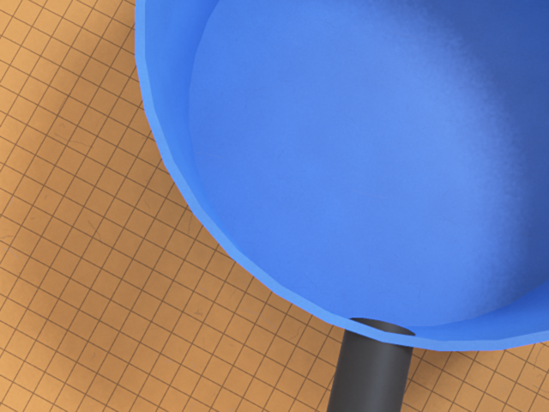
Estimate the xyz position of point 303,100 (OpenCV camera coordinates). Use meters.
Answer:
(0.012, -0.045, 0.396)

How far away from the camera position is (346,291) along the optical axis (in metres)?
0.39

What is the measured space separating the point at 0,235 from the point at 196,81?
107mm

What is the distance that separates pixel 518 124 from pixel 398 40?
0.06 metres

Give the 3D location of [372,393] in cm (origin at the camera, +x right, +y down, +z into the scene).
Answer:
(2.9, 5.5, 27.0)

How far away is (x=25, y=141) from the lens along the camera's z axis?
1.309 ft

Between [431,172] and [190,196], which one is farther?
[431,172]

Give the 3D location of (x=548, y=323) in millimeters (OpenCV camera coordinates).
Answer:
(86, 37, 291)

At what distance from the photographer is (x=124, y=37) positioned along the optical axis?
404 millimetres

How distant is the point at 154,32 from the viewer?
30.6 cm

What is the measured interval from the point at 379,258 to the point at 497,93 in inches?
3.45

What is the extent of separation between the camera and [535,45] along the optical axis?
39.9cm

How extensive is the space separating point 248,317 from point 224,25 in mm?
126

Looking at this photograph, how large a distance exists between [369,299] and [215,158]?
0.290 feet

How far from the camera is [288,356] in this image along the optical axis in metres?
0.39

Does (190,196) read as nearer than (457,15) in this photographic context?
Yes

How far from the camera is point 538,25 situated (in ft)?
1.31

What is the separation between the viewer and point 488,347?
10.78 inches

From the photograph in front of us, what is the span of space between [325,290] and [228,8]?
129mm

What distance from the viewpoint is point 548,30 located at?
399 millimetres
